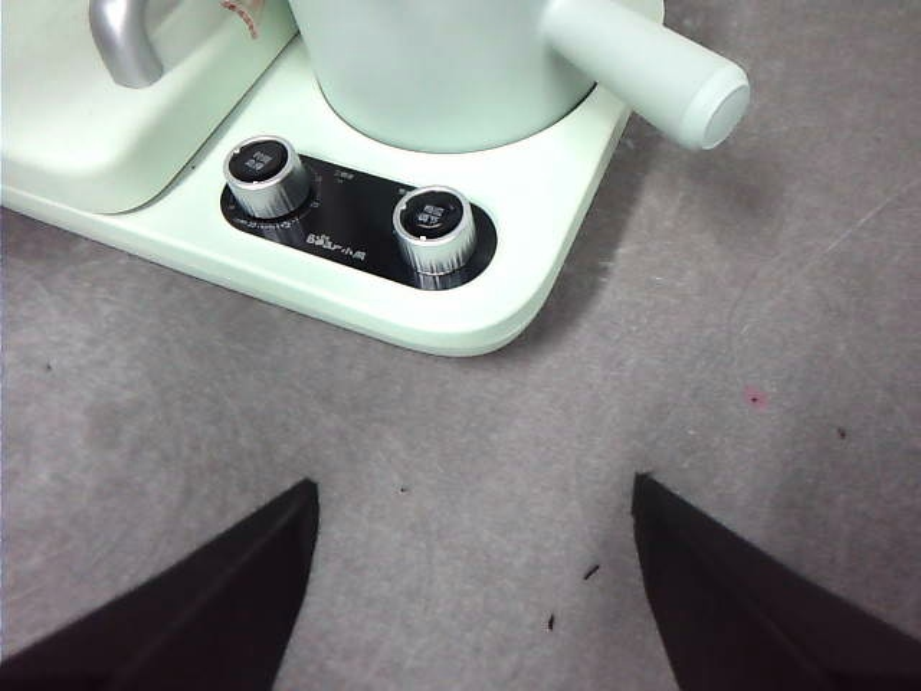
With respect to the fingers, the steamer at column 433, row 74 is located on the left.
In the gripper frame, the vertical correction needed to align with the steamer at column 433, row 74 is 0.079m up.
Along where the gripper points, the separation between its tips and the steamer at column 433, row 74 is 0.189m.
